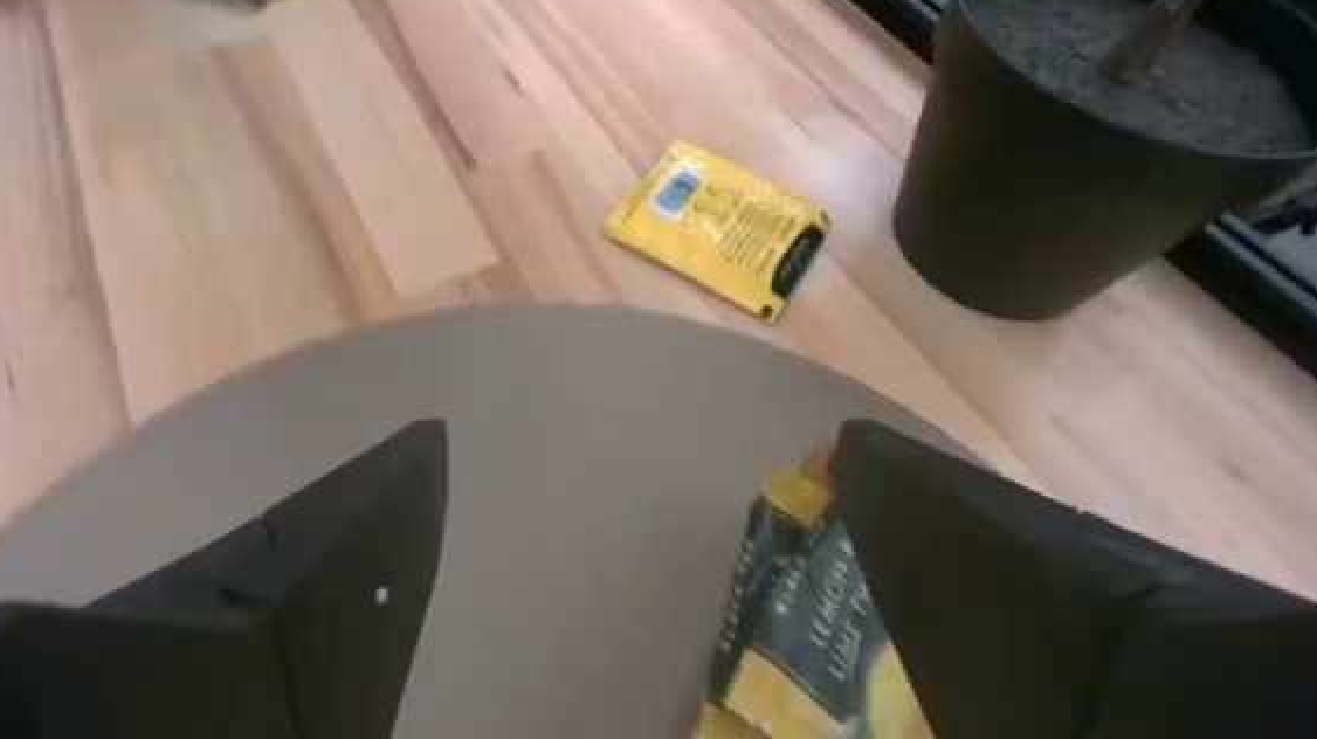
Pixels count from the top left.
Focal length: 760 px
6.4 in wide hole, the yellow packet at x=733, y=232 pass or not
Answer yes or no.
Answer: yes
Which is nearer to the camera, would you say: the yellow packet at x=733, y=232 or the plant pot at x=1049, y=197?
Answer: the plant pot
